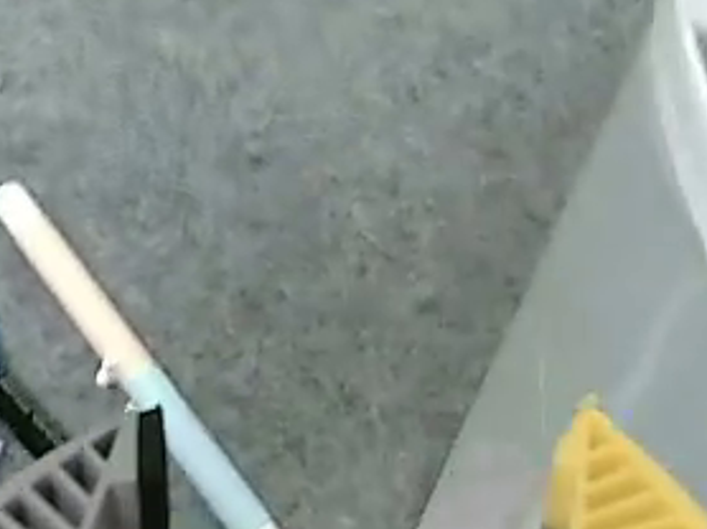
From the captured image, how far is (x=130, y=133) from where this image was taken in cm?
37.3

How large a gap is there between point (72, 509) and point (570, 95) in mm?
364

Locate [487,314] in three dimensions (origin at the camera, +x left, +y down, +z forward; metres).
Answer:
(-0.044, 0.016, 0.393)

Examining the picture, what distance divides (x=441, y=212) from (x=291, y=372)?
8.5cm

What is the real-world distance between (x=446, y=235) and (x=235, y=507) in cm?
12.5

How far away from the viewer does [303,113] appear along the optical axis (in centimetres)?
40.1

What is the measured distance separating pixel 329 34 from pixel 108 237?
0.120 metres

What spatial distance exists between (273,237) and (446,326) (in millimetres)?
64

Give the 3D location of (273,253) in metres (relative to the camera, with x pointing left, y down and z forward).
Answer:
(0.026, -0.004, 0.374)

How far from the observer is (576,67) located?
45.5 cm

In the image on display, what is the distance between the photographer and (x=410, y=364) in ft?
1.228

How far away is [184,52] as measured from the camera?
1.293ft

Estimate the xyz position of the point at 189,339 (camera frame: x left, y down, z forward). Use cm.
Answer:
(5.0, 2.3, 35.1)

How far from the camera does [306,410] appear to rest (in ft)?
1.165

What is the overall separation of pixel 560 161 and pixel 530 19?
63 millimetres

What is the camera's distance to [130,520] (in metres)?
0.117

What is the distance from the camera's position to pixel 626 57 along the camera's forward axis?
1.531 ft

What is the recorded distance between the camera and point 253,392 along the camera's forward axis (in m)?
0.351
